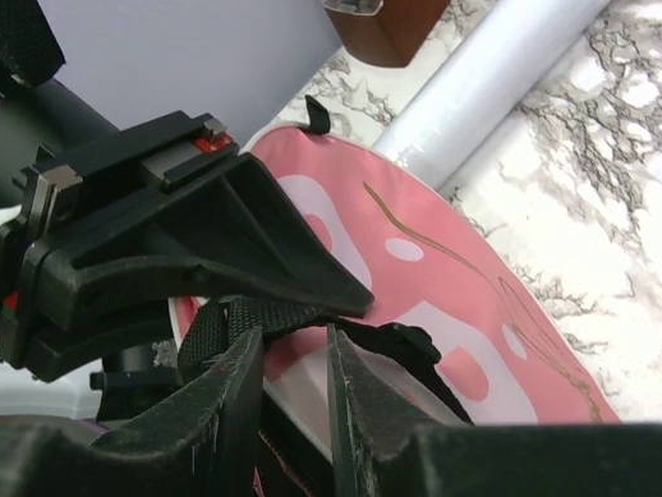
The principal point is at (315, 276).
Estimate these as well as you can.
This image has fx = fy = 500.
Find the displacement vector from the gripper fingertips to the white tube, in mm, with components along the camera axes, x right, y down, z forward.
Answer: 151, -178, 233
